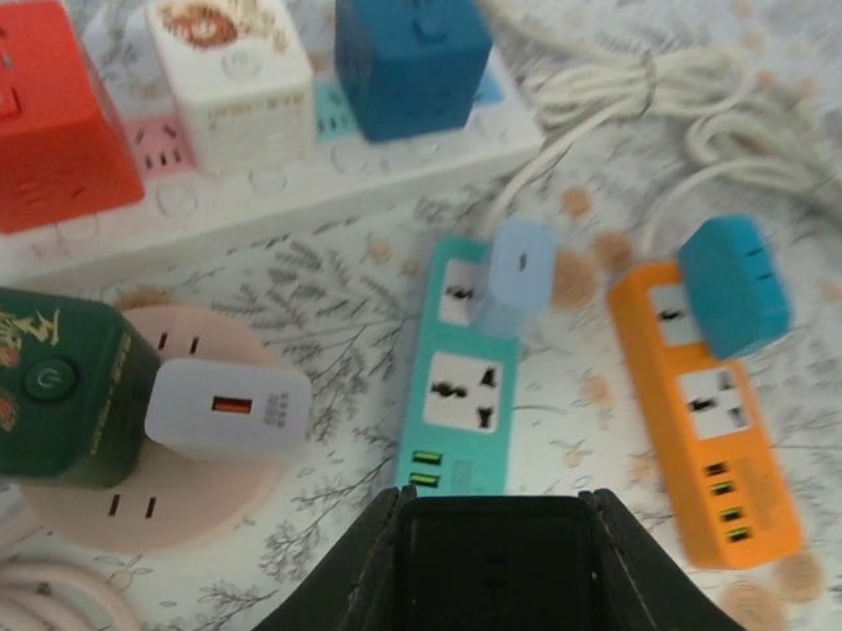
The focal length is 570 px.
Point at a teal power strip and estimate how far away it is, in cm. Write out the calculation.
Position in the image: (451, 460)
Edges: (414, 363), (515, 375)
Span in pixels = sqrt((515 - 414)**2 + (375 - 363)**2) = 102 px
Actual span ~ 4.8 cm
Distance = focal length * actual span / span in pixels = 570 * 4.8 / 102 = 26.8 cm
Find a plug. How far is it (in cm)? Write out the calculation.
Position in the image: (228, 408)
Edges: (150, 403), (306, 421)
Span in pixels = sqrt((306 - 150)**2 + (421 - 403)**2) = 157 px
Actual span ~ 5.0 cm
Distance = focal length * actual span / span in pixels = 570 * 5.0 / 157 = 18.2 cm
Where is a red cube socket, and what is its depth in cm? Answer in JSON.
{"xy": [26, 150], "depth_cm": 20.5}
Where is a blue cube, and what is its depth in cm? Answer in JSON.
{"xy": [413, 45], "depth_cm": 25.3}
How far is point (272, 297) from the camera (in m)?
0.287
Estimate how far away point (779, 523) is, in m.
0.274
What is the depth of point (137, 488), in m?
0.217
